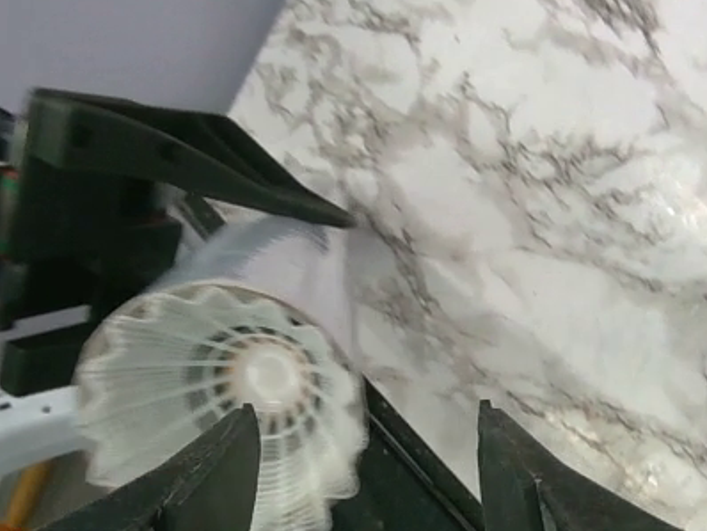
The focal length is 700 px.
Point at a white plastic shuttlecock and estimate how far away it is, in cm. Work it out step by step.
Location: (190, 350)
Opposite edges: (89, 343), (353, 464)
Size in the image = sqrt((353 - 89)**2 + (464 - 343)**2) = 290 px
Actual size ~ 6.6 cm
Depth = focal length * actual size / size in the image = 700 * 6.6 / 290 = 15.9 cm
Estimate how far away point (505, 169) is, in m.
0.466
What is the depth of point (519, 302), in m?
0.446
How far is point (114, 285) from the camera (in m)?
0.297
